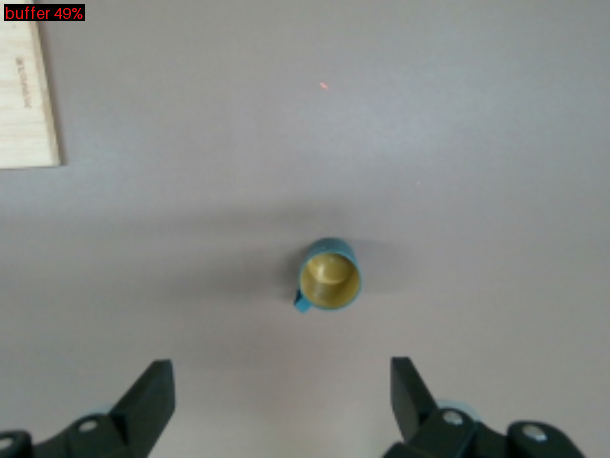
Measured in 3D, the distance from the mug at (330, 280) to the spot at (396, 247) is 11.1 cm.
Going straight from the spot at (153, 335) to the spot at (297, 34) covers 51.7 cm.
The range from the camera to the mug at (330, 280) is 56.8 cm.
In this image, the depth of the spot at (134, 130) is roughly 55.0 cm.
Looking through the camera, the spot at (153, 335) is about 61.0 cm away.
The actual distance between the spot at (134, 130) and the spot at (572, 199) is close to 65.0 cm.
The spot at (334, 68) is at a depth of 51.5 cm.
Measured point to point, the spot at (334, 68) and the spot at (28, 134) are 46.3 cm apart.
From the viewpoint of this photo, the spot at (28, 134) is 54.5 cm away.
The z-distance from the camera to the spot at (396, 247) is 55.6 cm.
